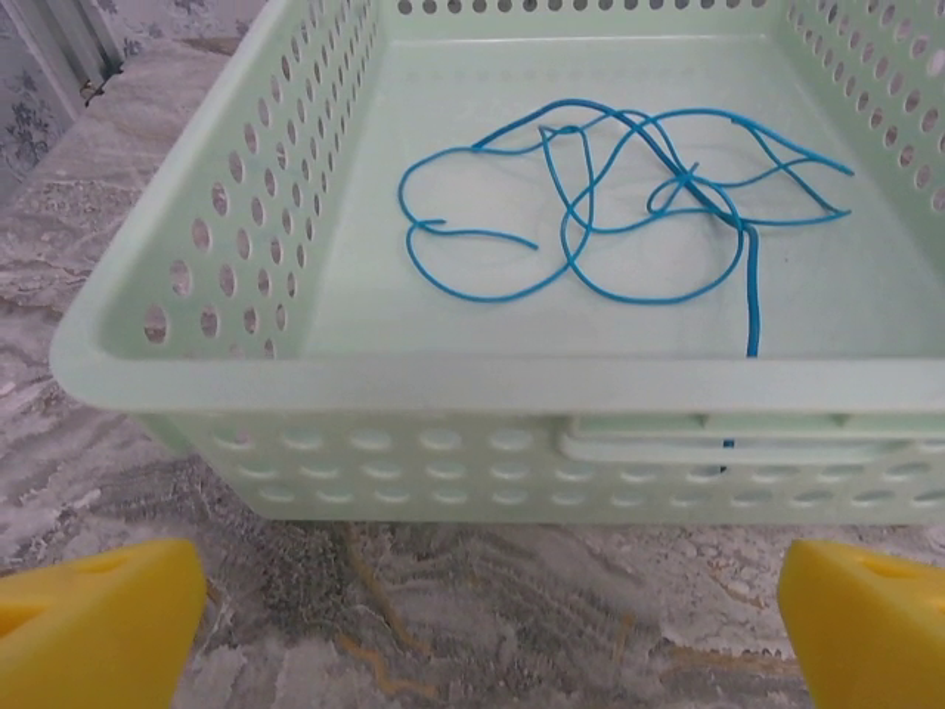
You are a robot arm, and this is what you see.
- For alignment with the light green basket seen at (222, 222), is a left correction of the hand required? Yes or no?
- yes
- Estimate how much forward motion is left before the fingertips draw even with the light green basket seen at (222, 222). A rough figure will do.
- 3 inches
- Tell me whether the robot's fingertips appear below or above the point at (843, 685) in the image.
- above
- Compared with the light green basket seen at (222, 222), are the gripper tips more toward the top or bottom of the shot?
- bottom
